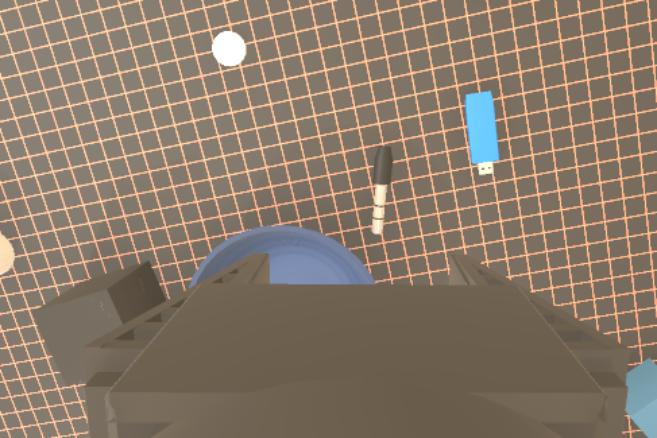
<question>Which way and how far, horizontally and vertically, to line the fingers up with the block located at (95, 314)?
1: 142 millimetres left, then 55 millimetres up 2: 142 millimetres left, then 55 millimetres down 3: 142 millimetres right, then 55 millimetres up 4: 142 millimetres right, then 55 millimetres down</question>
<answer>2</answer>
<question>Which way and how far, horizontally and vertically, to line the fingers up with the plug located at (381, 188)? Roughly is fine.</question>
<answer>12 millimetres right, then 9 millimetres up</answer>
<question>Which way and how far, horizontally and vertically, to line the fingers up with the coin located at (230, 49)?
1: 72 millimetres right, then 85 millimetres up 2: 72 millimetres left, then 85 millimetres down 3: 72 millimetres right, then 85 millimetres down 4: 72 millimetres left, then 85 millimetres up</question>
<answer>4</answer>
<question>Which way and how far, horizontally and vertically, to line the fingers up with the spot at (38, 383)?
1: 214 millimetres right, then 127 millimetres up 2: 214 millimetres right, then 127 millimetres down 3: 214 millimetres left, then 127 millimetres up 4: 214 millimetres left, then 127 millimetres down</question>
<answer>4</answer>
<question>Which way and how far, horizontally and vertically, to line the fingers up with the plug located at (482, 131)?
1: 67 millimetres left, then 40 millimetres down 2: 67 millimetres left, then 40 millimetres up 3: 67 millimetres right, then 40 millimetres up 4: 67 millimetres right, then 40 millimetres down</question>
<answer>3</answer>
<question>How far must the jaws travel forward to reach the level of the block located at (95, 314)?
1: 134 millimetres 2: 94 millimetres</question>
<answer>2</answer>
